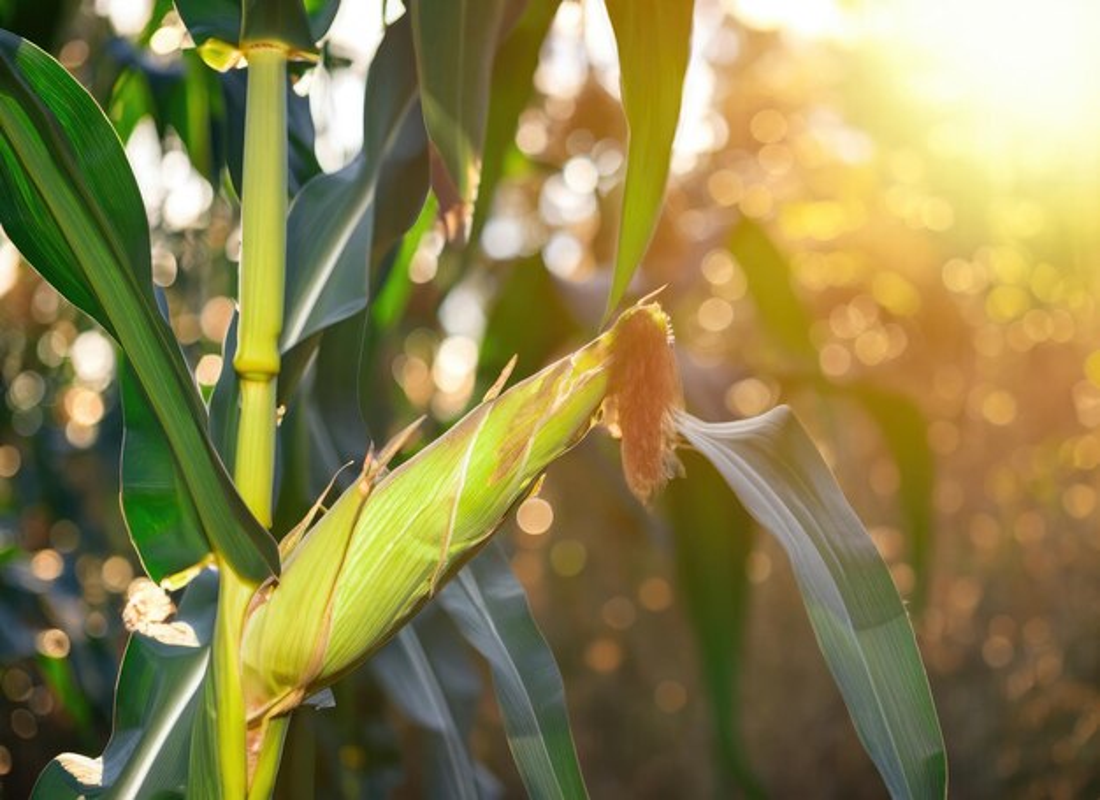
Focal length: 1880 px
Prompt: How wide is the yellow-green stem at [262, 273], so I know how far to open the claw?
Response: 0.8 inches

Prompt: Give an estimate of the distance between the corn husk at [443, 512] and the yellow-green stem at [262, 273].
Response: 5.8 inches

Prompt: From this vantage point, how far off is the corn husk?
Response: 33.8 inches

